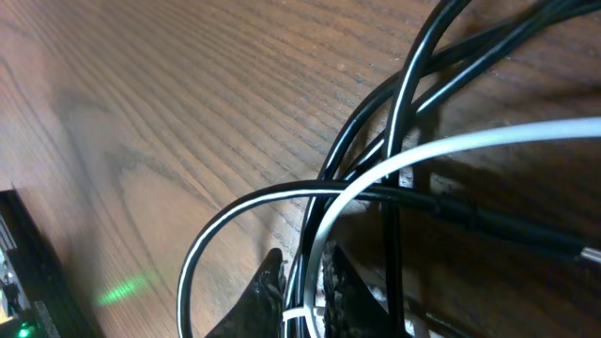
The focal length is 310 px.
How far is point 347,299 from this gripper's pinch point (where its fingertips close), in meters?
0.03

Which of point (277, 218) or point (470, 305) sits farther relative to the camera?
point (277, 218)

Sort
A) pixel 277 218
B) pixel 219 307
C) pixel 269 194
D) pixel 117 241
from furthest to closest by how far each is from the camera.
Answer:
1. pixel 117 241
2. pixel 219 307
3. pixel 277 218
4. pixel 269 194

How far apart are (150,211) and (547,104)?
181mm

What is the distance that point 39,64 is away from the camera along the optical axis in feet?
0.84

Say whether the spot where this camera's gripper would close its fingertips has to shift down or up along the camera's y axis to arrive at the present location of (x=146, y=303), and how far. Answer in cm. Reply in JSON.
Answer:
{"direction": "down", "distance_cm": 5.3}

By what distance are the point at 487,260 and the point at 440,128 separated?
3.5cm

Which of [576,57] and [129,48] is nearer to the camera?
[576,57]

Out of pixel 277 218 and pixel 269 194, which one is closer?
pixel 269 194

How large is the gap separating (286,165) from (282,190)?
27 millimetres

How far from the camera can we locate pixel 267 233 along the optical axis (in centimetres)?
12.1

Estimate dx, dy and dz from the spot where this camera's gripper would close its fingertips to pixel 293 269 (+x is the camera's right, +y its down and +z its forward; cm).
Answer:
(-0.1, -0.1, 0.5)

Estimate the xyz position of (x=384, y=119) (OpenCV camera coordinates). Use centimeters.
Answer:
(2.5, -1.4, 8.7)

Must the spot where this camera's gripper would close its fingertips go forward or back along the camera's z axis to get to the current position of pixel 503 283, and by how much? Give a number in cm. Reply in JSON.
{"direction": "back", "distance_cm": 2.0}

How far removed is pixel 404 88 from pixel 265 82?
0.184ft

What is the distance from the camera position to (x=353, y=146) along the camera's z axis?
94mm

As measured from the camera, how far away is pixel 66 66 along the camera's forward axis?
0.22 m

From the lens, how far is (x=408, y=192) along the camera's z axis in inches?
2.83

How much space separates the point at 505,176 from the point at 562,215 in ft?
0.04

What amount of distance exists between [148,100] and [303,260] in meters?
0.12

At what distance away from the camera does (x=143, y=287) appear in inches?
7.64

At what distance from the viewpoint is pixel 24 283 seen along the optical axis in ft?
0.93

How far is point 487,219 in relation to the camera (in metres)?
0.07

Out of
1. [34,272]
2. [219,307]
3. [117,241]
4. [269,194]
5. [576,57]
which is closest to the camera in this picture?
[576,57]

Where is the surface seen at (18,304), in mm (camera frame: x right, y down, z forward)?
(-263, 129, 285)

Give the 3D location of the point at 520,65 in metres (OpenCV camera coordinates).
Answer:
(0.049, -0.023, 0.067)

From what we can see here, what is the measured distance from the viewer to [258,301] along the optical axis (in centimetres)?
6.8
